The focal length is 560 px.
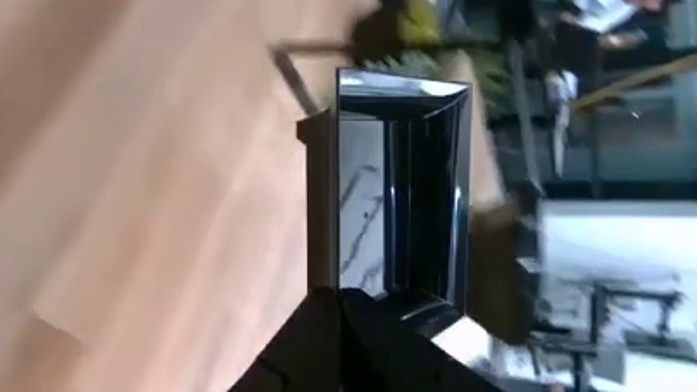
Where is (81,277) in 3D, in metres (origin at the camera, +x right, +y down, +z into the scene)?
(-0.135, 0.041, 0.268)

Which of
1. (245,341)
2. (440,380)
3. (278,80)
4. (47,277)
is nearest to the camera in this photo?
(440,380)

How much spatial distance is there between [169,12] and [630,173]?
168.49 inches

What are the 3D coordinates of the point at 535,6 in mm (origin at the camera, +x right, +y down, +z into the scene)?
(808, -829, 2557)

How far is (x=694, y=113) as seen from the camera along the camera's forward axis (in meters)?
3.708

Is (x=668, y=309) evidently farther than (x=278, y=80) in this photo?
Yes

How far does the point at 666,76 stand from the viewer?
142.65 inches

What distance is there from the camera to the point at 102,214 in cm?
28.1

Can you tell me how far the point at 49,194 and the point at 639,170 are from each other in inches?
170.91

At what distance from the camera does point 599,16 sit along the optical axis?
8.474 feet

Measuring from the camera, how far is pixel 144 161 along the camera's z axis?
0.308m

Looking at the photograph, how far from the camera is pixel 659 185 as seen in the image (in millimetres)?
4059

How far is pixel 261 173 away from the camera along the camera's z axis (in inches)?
16.46

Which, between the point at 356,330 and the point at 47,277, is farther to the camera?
the point at 47,277

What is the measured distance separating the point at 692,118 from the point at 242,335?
4046 millimetres

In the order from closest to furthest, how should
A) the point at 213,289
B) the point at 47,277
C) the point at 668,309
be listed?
the point at 47,277, the point at 213,289, the point at 668,309

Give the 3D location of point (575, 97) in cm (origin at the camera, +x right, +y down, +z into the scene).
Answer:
(116.1, -50.6, 303.5)

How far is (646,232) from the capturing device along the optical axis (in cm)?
417.1

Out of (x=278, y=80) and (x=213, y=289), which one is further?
(x=278, y=80)

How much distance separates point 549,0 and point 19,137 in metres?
2.620

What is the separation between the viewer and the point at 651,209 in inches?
162.99

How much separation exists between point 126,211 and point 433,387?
0.265 metres

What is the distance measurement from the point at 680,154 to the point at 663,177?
19.9 centimetres
